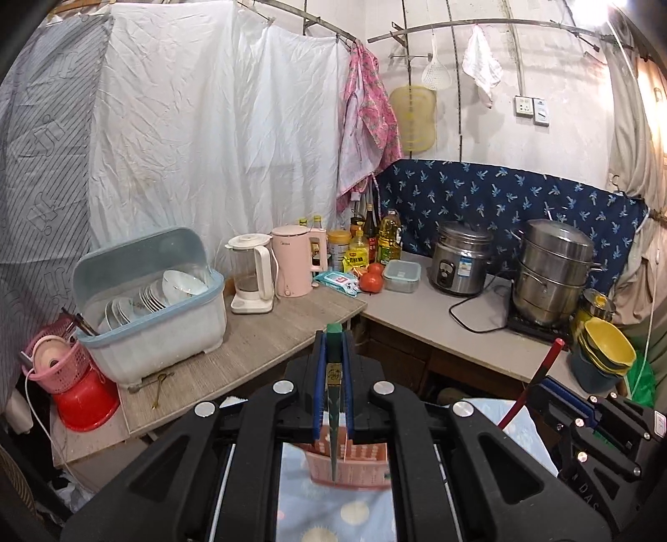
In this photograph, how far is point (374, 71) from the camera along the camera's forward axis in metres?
1.065

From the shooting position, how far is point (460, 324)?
0.777 meters

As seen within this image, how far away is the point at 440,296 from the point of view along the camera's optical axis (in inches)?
37.97

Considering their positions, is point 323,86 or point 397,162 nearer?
point 323,86

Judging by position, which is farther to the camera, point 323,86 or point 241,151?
point 323,86

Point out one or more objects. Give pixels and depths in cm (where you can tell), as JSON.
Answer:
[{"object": "dark green chopstick", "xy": [334, 421]}, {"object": "steamer pot", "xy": [554, 271], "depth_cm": 57.2}, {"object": "pink slotted holder", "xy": [362, 463], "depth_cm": 28.6}, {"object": "rice cooker", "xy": [458, 262], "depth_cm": 88.8}, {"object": "light blue dotted cloth", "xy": [333, 513]}]

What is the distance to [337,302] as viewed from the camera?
2.883 ft

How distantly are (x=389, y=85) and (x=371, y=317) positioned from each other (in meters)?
1.297

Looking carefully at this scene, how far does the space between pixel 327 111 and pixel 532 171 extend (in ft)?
3.293

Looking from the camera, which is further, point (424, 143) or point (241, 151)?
point (424, 143)

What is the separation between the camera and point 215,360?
0.589 m

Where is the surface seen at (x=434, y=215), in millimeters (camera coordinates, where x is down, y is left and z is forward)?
(-283, -512, 1221)

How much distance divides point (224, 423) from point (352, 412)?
0.130 feet

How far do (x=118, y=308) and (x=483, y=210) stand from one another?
4.626ft

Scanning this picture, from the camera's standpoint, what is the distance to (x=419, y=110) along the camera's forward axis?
1.137 metres

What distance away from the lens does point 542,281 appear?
60.3 cm

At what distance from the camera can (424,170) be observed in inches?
45.59

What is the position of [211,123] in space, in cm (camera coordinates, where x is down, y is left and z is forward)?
(-46.0, 38.3, 63.7)
